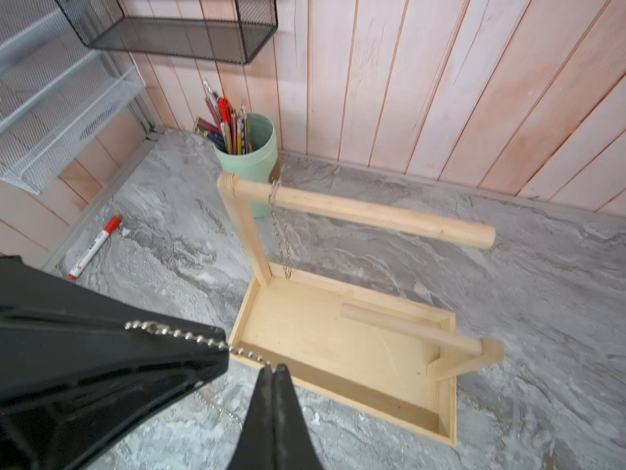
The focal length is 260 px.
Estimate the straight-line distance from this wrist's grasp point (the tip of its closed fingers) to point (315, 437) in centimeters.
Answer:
33.6

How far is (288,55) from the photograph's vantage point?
1.578 feet

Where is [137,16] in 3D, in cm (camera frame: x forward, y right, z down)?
(45.0, -33.2, -38.8)

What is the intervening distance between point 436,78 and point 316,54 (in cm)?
20.1

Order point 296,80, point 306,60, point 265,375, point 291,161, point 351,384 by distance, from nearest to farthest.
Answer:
point 265,375 → point 351,384 → point 306,60 → point 296,80 → point 291,161

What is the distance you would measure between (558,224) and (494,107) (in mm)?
230

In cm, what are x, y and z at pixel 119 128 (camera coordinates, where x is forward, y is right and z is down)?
(61.6, -50.6, -26.0)

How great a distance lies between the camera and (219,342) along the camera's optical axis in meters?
0.104

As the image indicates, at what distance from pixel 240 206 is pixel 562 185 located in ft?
1.844

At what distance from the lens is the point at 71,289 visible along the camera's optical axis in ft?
0.229

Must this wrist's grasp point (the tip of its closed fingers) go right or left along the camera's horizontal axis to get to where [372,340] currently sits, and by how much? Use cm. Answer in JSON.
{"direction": "right", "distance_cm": 10.1}

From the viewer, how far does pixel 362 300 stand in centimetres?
45.0

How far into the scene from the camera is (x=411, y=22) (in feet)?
1.322

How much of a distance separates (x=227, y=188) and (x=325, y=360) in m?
0.288

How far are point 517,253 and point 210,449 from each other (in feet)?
1.839

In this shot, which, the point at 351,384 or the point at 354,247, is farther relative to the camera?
the point at 354,247

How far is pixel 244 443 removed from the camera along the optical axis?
0.061 meters

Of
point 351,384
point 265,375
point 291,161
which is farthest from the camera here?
point 291,161

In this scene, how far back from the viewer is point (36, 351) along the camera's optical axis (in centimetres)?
6.0

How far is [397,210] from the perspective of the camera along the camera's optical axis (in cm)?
23.9

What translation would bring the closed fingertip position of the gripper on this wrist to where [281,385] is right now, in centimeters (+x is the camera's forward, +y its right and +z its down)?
(-1.4, 0.3, -0.6)

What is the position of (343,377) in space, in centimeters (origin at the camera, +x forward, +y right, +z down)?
(39.5, 4.1, 19.4)

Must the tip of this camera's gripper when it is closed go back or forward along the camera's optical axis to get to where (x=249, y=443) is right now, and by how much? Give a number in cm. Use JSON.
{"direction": "back", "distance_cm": 3.4}

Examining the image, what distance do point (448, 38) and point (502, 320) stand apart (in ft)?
1.297

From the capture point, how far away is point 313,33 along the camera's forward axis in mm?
444

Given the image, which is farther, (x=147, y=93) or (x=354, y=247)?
(x=147, y=93)
